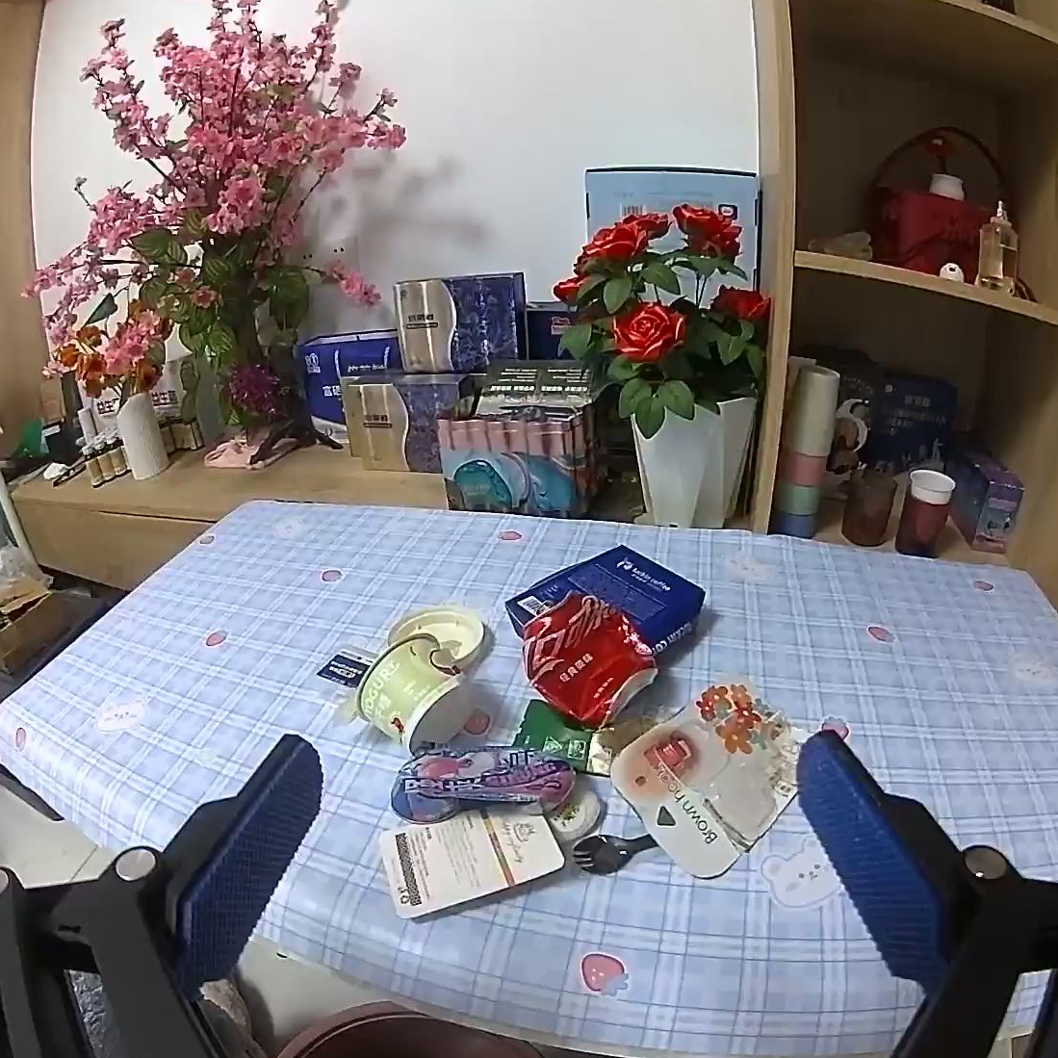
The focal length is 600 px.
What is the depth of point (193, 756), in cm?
42.6
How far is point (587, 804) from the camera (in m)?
0.385
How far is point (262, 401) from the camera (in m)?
1.093
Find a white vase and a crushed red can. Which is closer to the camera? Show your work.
White vase: at (135, 421), depth ≈ 105.3 cm
Crushed red can: at (589, 659), depth ≈ 47.0 cm
Compare the depths: 47.0 < 105.3
Closer to the camera: crushed red can
